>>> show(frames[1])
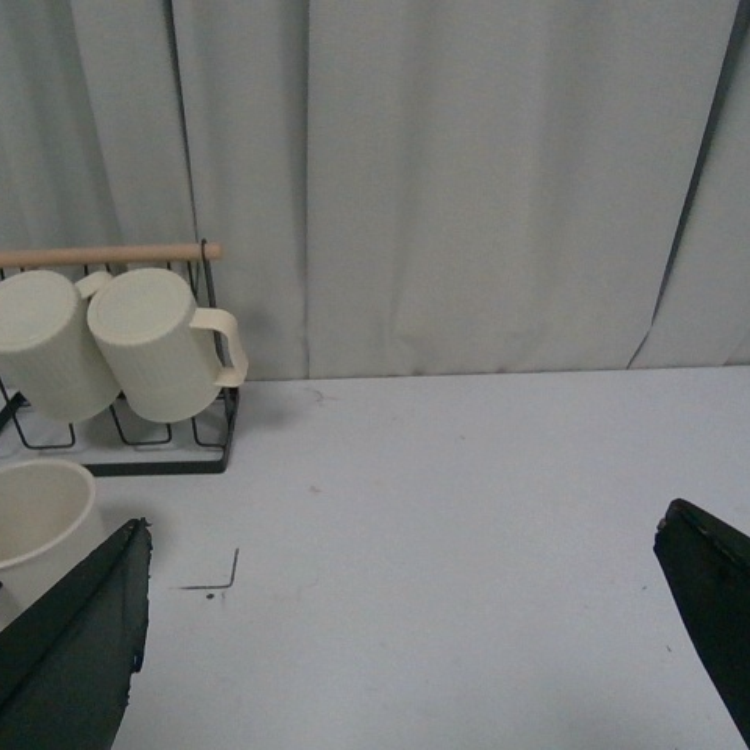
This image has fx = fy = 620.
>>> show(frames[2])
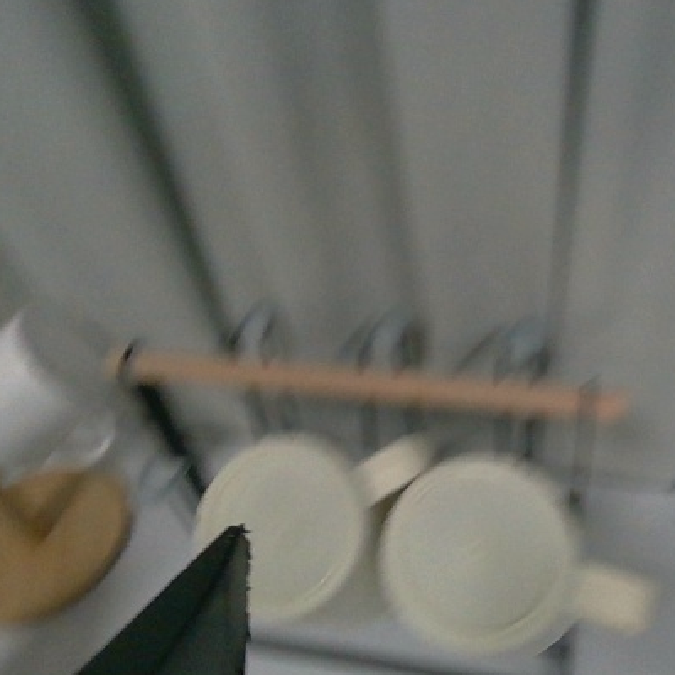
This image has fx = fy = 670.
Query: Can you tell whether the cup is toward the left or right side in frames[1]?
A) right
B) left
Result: B) left
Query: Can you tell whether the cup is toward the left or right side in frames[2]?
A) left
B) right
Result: B) right
